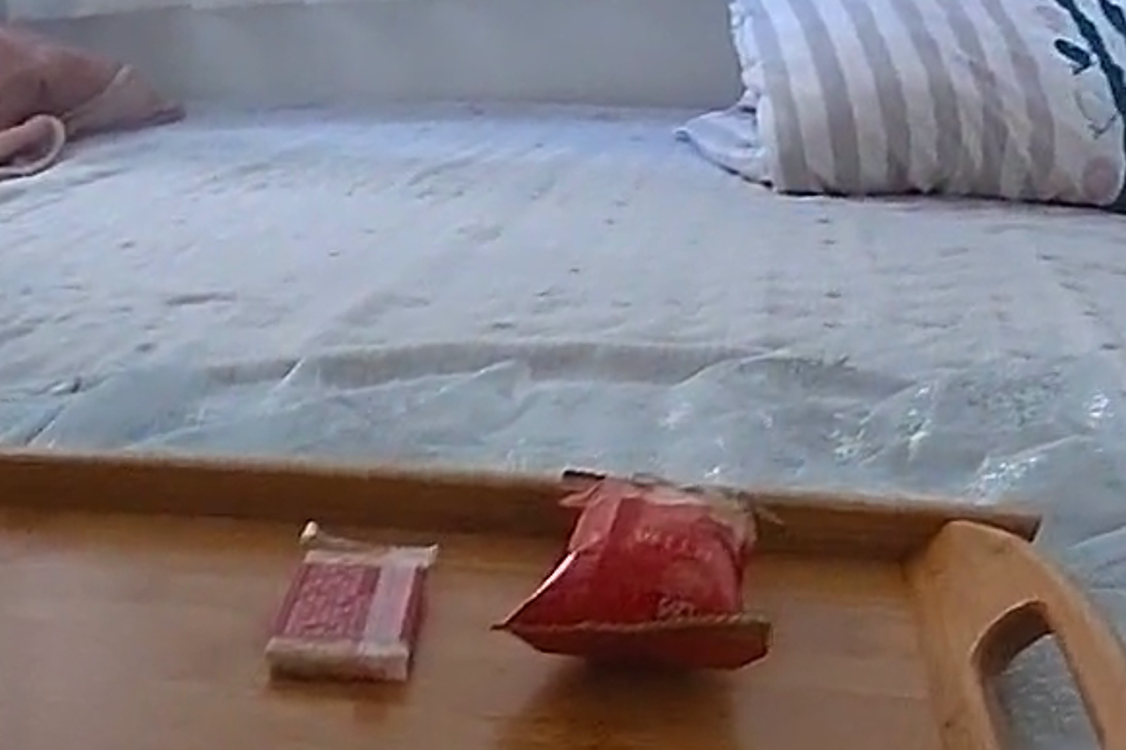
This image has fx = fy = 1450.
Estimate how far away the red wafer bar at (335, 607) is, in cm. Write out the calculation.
Physical size: about 3.7 cm
Endpoints: (283, 595), (417, 626)
Apparent size = sqrt((417 - 283)^2 + (626 - 595)^2) = 138 px
Distance = focal length * physical size / apparent size = 1450 * 3.7 / 138 = 38.9 cm
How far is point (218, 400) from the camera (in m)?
0.57
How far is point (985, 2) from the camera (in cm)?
118.7
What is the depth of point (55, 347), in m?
0.69
